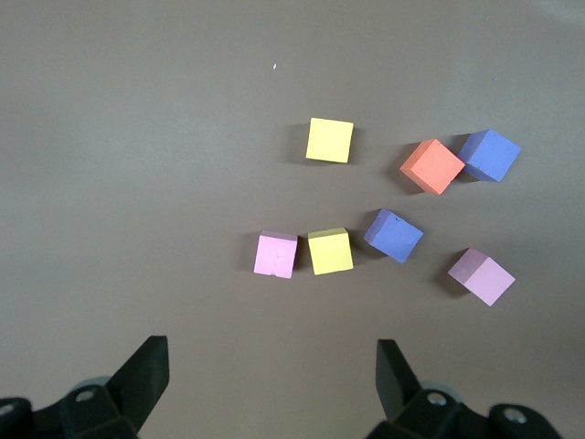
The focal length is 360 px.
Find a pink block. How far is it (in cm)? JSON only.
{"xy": [277, 247], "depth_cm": 56.2}
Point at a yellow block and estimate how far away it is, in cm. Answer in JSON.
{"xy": [330, 249], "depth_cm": 56.0}
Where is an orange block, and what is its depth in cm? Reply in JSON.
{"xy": [431, 166], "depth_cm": 53.9}
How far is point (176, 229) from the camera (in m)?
0.617
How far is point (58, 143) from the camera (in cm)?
59.6
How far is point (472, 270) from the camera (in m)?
0.567
